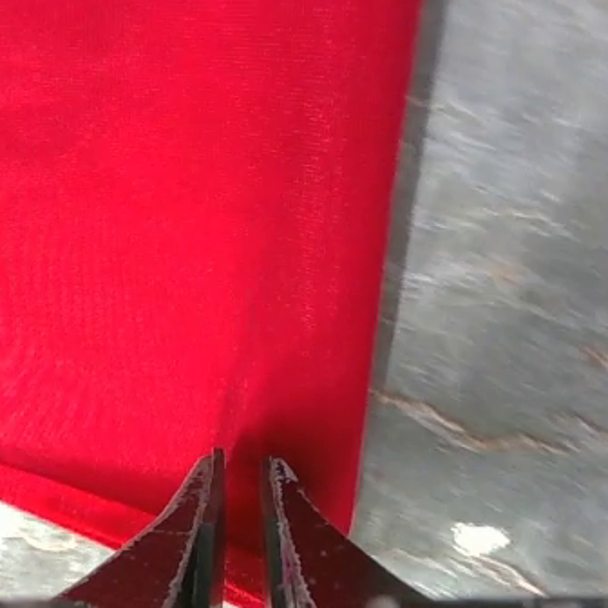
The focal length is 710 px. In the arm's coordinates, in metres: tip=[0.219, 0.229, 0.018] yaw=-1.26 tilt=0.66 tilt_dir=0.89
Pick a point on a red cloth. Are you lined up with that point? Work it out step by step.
Red cloth: pixel (40, 198)
Spot straight below the gripper: (253, 463)
Error right in the picture ≈ -0.050 m
Error up in the picture ≈ 0.055 m
Picture right, in the arm's axes = (cos(yaw), sin(yaw)) = (cos(-1.26), sin(-1.26)) = (0.306, -0.952)
Picture up, in the arm's axes = (-sin(yaw), cos(yaw)) = (0.952, 0.306)
Move = error right × picture right + error up × picture up = -0.050 × (0.306, -0.952) + 0.055 × (0.952, 0.306) = (0.037, 0.064) m
New position = tip + move = (0.219, 0.229) + (0.037, 0.064) = (0.256, 0.293) m
Length of the move = √(0.037² + 0.064²) = 0.074 m
Lined up (within 0.02 m)? 0.074 ≥ 0.02, so no
